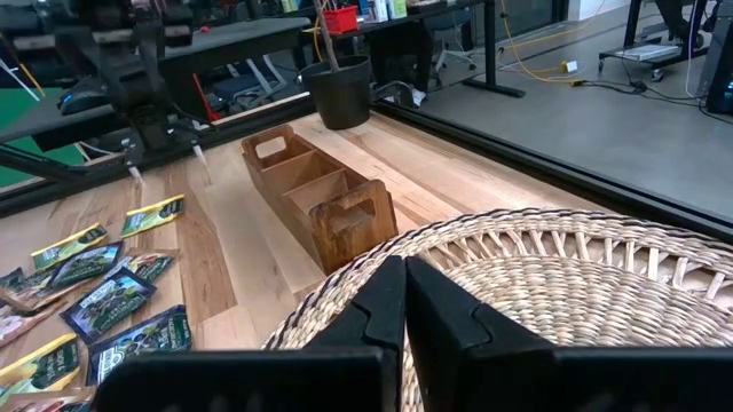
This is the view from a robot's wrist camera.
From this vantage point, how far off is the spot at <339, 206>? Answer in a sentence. The spot at <339, 206> sits 318 mm from the camera.
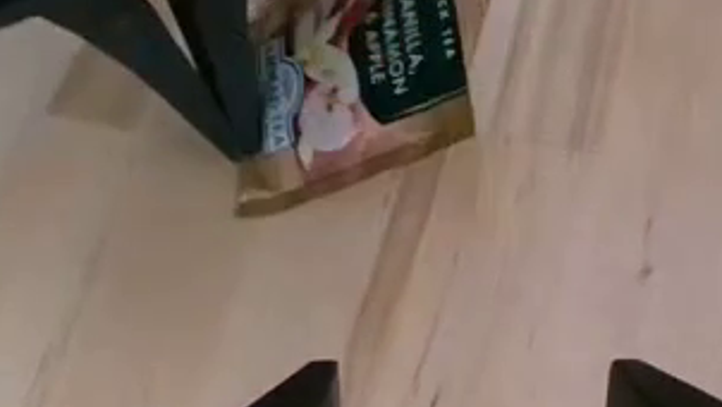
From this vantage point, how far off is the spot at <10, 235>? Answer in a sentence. The spot at <10, 235> sits 230 mm from the camera.
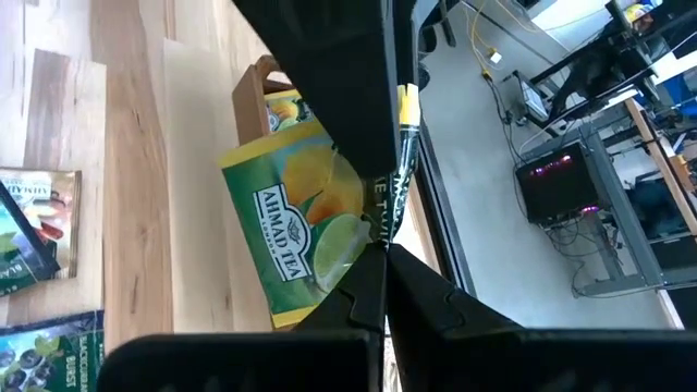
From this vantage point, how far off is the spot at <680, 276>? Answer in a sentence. The spot at <680, 276> sits 2294 mm from the camera.
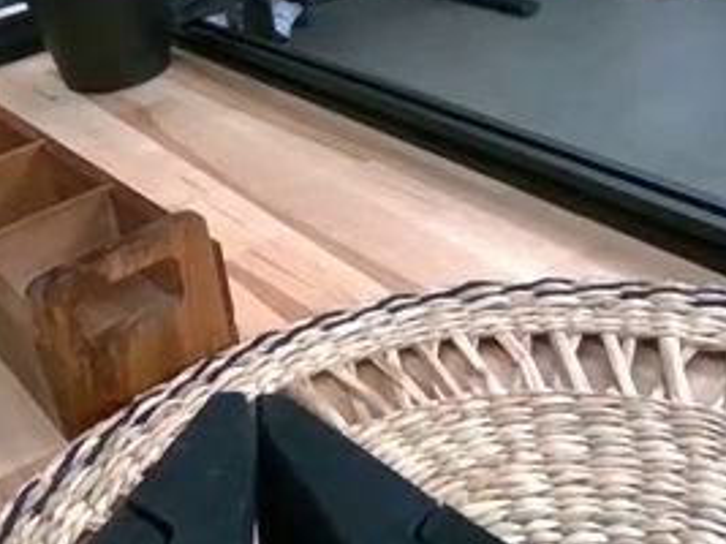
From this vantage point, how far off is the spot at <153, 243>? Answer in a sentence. The spot at <153, 243> sits 313 mm from the camera.
